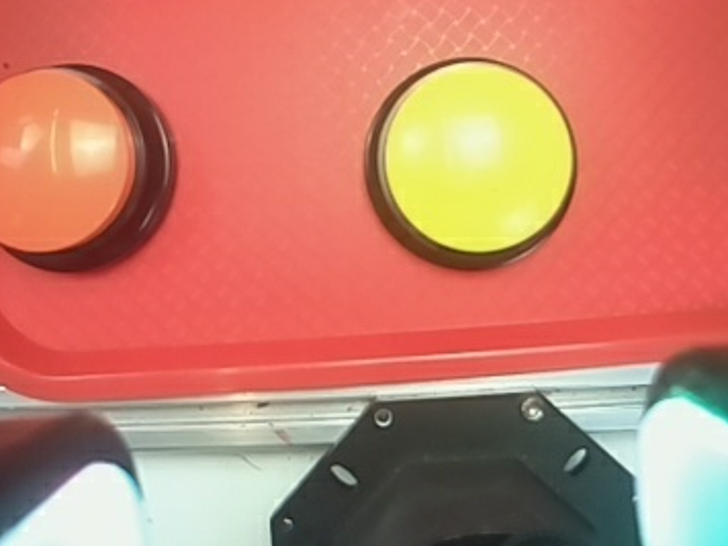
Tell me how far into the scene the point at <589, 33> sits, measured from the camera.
Roughly 28.1 cm.
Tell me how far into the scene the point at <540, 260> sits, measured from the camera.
Roughly 28.7 cm.
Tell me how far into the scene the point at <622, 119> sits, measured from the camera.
Roughly 28.2 cm.
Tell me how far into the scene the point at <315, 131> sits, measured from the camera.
Roughly 28.8 cm.
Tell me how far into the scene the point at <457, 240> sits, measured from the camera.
Roughly 25.9 cm.
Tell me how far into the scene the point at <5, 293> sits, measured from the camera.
Roughly 29.8 cm.
